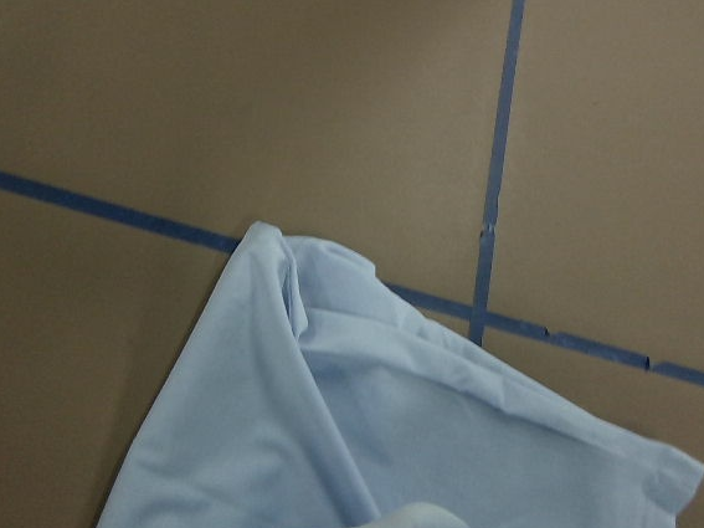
1. What depth does the camera see the surface at (56, 175) at (inches)? Digits only.
13.0
2. The surface at (99, 362): more than 20 inches from the lens or not? Return a boolean.
false
3. Say the depth of the surface at (179, 245). Report lengths in inches. Digits only.
13.2
4. What's the range from the camera to the surface at (226, 11) (inches)? Digits only.
15.2
5. I'd like the distance from the camera to the surface at (298, 291). Report lengths in inches. Digits only.
13.3
6. what depth is the surface at (225, 324) at
Report lengths in inches. Digits only.
12.7
